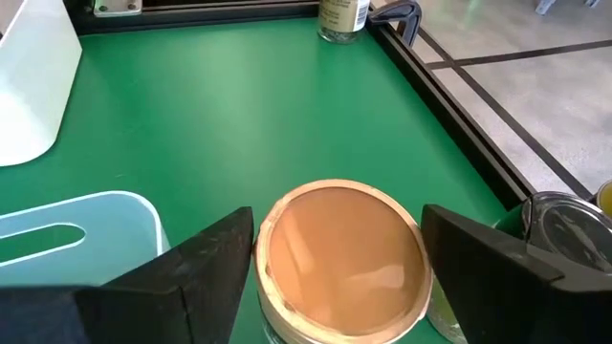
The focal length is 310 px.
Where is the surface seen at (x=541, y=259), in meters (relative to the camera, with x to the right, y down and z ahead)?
(0.050, 0.019, 0.065)

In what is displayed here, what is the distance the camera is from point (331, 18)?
1.240 ft

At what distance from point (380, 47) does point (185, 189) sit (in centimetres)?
29.8

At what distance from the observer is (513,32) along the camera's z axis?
2.346 metres

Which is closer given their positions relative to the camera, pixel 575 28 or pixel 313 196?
pixel 313 196

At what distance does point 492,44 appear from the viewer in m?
2.217

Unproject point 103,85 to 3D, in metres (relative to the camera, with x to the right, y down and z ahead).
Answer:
(-0.208, -0.089, 0.318)

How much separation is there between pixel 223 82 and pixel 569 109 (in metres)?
2.210

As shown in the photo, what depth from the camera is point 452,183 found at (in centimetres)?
26.8

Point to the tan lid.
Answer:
[344, 252]

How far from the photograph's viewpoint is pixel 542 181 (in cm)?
143.1

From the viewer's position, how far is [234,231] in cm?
8.5

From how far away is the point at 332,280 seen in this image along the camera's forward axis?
0.104 meters

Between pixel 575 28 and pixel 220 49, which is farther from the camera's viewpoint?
pixel 575 28

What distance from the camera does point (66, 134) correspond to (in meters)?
0.274

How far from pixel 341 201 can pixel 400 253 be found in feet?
0.092

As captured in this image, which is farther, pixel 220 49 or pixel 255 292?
pixel 220 49

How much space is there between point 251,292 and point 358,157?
0.482 ft
